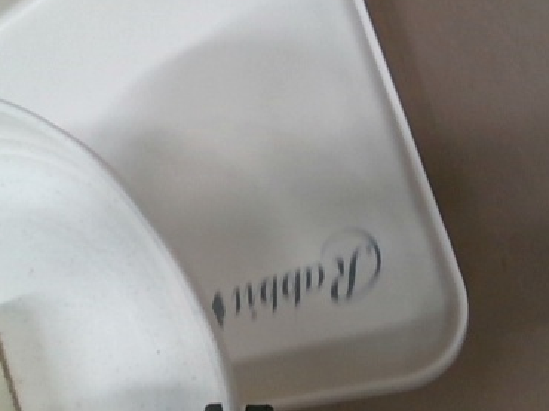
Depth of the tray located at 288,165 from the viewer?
That's 231 millimetres.
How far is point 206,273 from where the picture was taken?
Roughly 255 millimetres.
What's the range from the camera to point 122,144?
261 millimetres from the camera.
